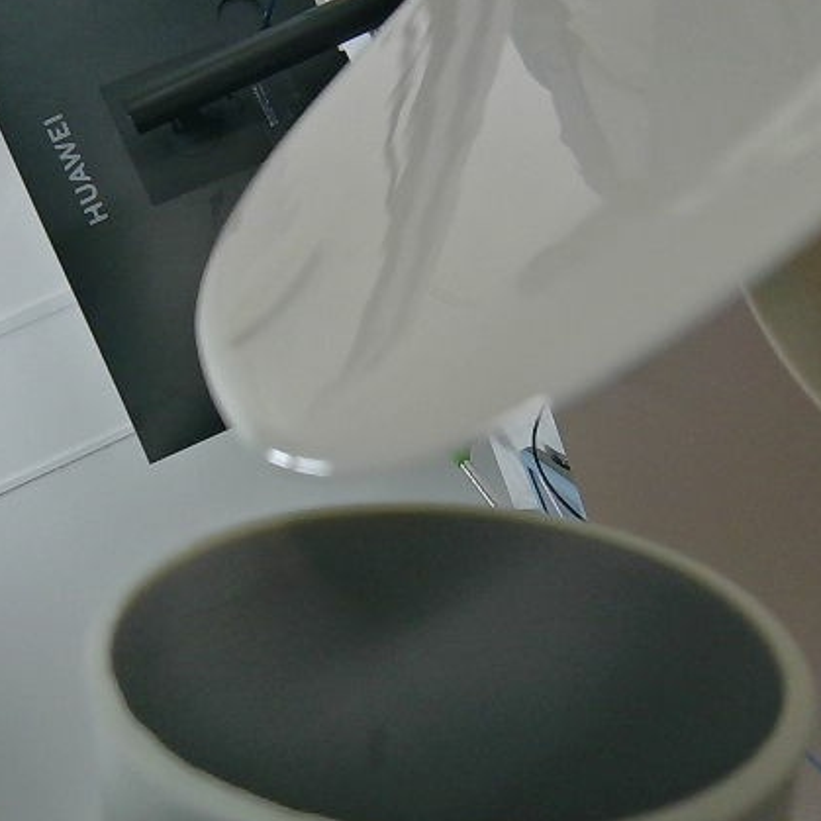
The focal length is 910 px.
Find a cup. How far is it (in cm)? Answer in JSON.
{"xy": [398, 686], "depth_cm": 14.8}
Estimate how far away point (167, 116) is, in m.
0.763
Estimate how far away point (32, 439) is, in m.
2.639
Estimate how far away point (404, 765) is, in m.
0.144
